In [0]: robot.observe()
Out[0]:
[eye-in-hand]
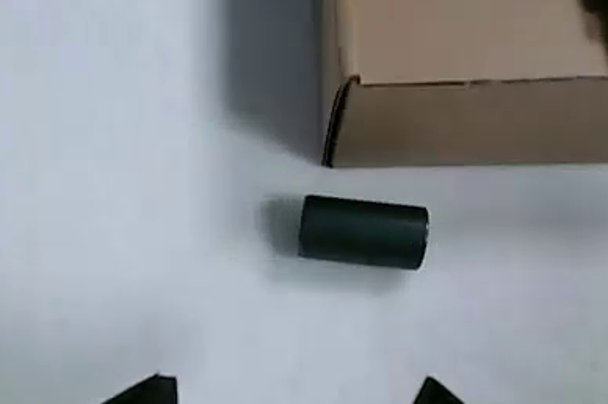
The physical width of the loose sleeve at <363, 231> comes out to 1.8 cm.
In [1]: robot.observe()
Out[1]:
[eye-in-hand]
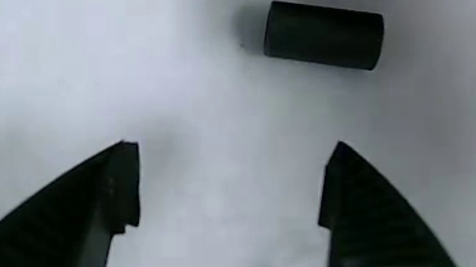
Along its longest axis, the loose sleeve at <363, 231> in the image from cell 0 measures 3.5 cm.
